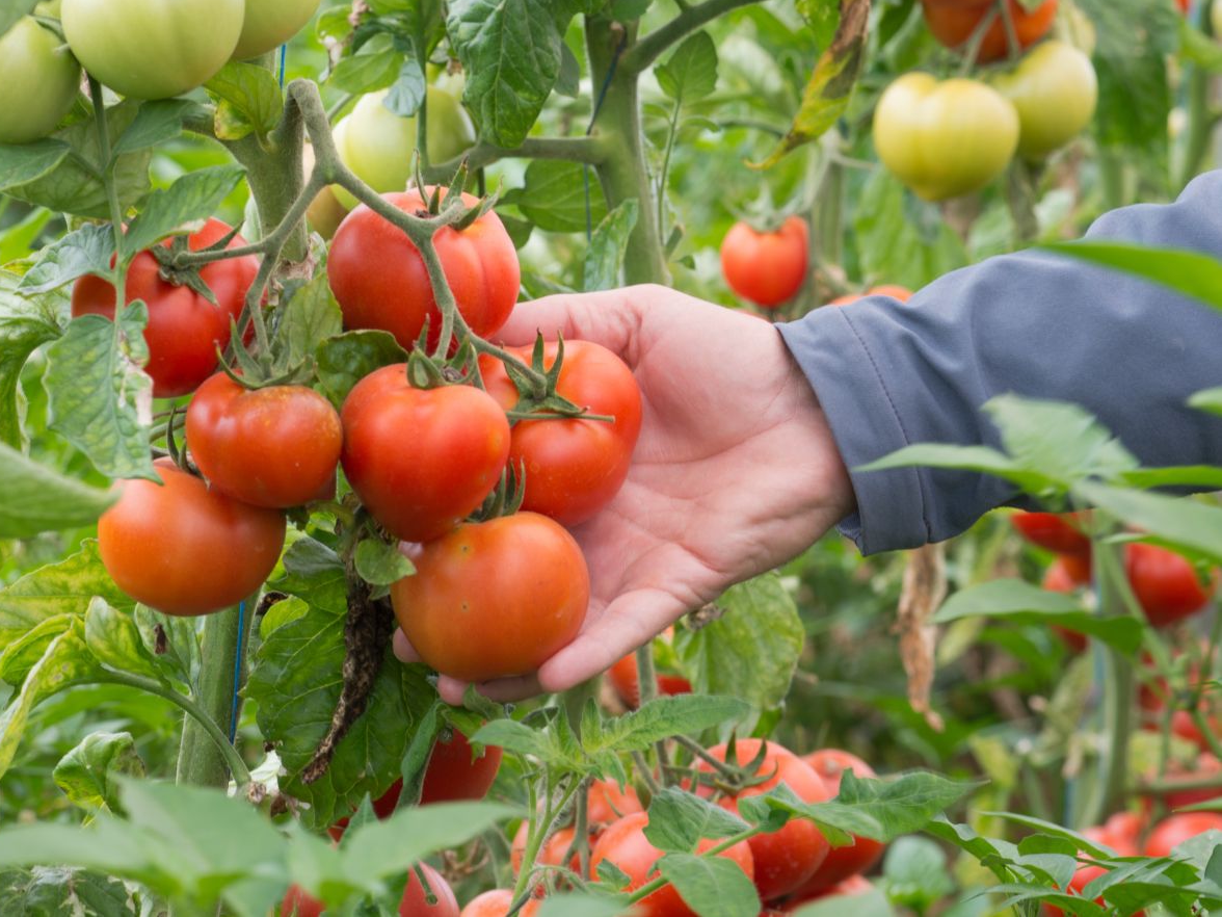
For the ripe tomato seen at column 493, row 597, the width is 7.2 cm.
Between the green leaf seen at column 1040, row 610 and the yellowish-green tomato seen at column 1, row 86, the greater distance from the camera belongs to the green leaf.
The distance between the lens and the ripe tomato seen at column 493, row 597 is 79.0 cm.
